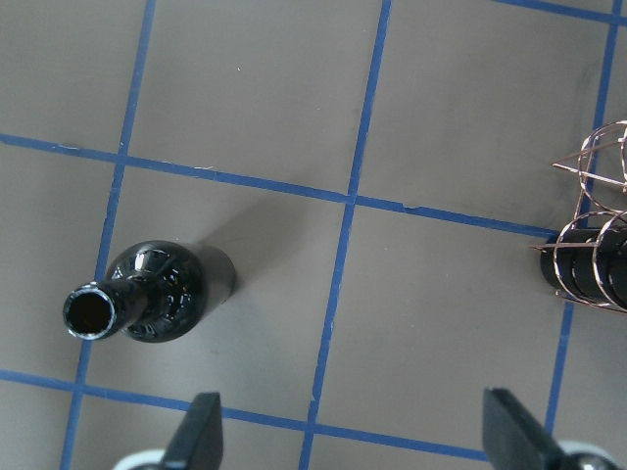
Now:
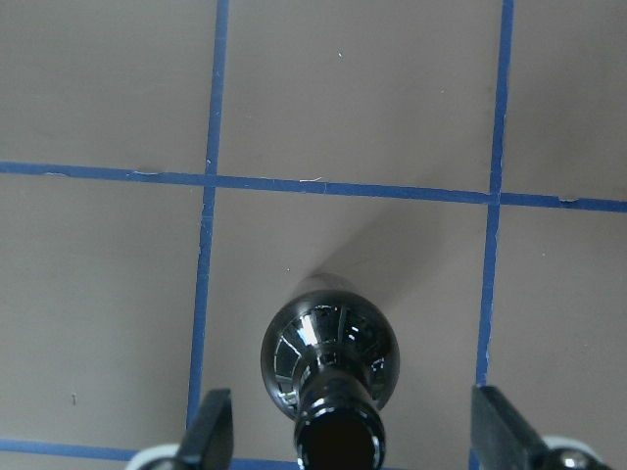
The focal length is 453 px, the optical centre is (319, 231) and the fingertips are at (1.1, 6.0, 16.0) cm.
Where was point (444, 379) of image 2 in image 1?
[295, 341]
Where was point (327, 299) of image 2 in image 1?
[165, 247]
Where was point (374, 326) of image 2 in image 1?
[191, 273]
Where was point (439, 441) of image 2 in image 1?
[284, 390]
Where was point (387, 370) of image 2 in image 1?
[195, 304]
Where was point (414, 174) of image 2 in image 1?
[289, 173]
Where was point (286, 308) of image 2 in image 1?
[131, 248]
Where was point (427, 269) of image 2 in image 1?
[290, 251]
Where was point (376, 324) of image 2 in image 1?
[193, 272]
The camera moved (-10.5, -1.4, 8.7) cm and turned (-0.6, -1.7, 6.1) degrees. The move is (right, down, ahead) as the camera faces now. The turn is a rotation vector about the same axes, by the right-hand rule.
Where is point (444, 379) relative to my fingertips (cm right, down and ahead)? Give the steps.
Match in image 1: (295, 341)
Lens distortion: small
With the camera's turn undone = (295, 341) rotated by (0.6, 1.7, -6.1) degrees = (320, 337)
Parallax in x = 320 - 444 = -124 px
Pixels from centre = 320 - 319 = 1 px
Depth = (focal length * move right - pixels from centre * move ahead) / parallax = (453 * (-10.5) - 1 * 8.7) / (-124) = (-4756.5 - 8.7) / (-124) = -4765.2 / (-124) = 38.4 cm
Right of the camera = (x - centre x) * depth / focal length = (444 - 319) * 38.4 / 453 = 10.6 cm
Down from the camera = (y - centre y) * depth / focal length = (379 - 231) * 38.4 / 453 = 12.5 cm
Offset = (right, down, depth) - fingertips = (10.6, 12.5, 38.4) - (1.1, 6.0, 16.0) = (9.5, 6.5, 22.4) cm
Between the fingers? no
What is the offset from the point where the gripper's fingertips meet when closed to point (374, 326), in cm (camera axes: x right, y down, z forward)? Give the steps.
Match in image 1: (191, 273)
Lens distortion: small
With the camera's turn undone = (191, 273) rotated by (0.6, 1.7, -6.1) degrees = (210, 280)
Parallax in x = 210 - 374 = -164 px
Pixels from centre = 210 - 319 = -109 px
Depth = (focal length * move right - pixels from centre * move ahead) / parallax = (453 * (-10.5) - (-109) * 8.7) / (-164) = (-4756.5 - (-948.3)) / (-164) = -3808.2 / (-164) = 23.2 cm
Right of the camera = (x - centre x) * depth / focal length = (374 - 319) * 23.2 / 453 = 2.8 cm
Down from the camera = (y - centre y) * depth / focal length = (326 - 231) * 23.2 / 453 = 4.9 cm
Offset = (right, down, depth) - fingertips = (2.8, 4.9, 23.2) - (1.1, 6.0, 16.0) = (1.7, -1.1, 7.2) cm
Between the fingers? no
